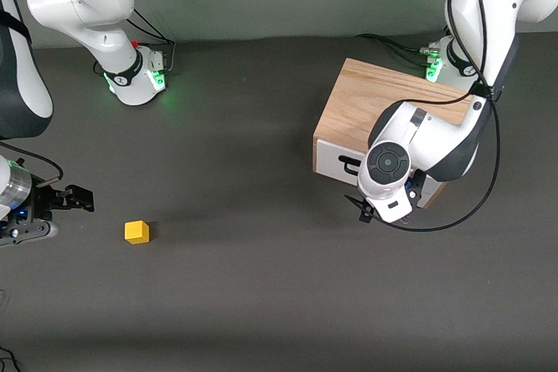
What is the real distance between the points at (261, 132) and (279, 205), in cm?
25.2
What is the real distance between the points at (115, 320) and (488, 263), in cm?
100.2
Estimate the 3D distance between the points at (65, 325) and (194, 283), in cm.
34.8
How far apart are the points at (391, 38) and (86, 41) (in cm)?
94.1
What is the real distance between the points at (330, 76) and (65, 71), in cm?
90.3
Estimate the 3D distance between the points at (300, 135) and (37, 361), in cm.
94.8
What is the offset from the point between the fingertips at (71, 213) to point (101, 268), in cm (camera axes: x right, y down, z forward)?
-6.6, 15.3, 27.0
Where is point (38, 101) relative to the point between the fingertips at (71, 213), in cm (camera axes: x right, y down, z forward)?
9.9, -15.5, -26.1
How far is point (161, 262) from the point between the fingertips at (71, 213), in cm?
32.0
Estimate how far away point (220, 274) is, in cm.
106.3
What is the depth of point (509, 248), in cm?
105.0
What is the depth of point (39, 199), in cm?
66.5
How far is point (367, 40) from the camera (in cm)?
131.6
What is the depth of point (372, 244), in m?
1.08
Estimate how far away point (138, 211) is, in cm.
113.2
